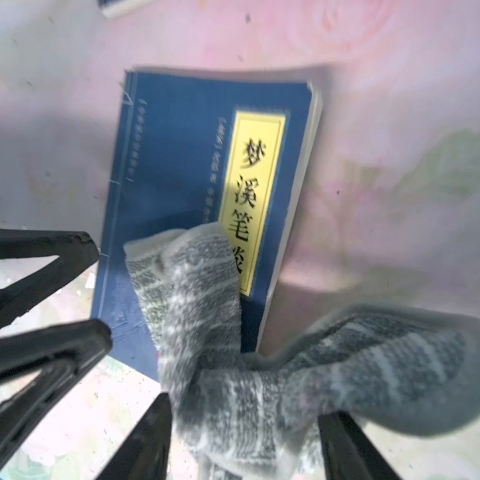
To set a sponge in the opposite half of the image from the part of the grey cloth at (357, 375), should the robot put it in the right or left half?
left

A crop window starts centred on the image; to bring it closer to the grey cloth at (357, 375), should it slide right or left?
right

